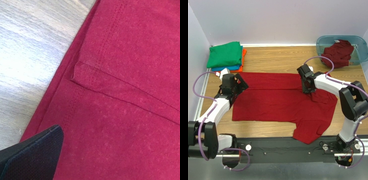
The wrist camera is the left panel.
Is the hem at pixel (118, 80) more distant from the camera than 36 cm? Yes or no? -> no
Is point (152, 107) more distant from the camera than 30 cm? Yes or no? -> no
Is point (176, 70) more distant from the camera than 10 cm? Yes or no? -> yes
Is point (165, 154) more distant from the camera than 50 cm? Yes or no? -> no
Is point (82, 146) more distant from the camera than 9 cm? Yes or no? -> yes
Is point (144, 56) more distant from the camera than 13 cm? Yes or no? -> yes
